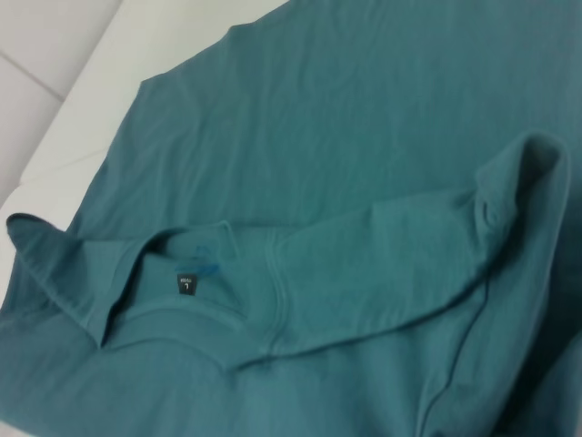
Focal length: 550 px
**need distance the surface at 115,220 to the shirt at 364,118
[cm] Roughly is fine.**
~28 centimetres.

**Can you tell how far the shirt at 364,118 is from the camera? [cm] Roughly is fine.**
~37 centimetres.

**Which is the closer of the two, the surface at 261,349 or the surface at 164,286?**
The surface at 261,349.

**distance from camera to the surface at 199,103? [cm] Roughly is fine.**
~56 centimetres.

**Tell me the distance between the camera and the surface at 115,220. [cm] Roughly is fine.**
~53 centimetres.

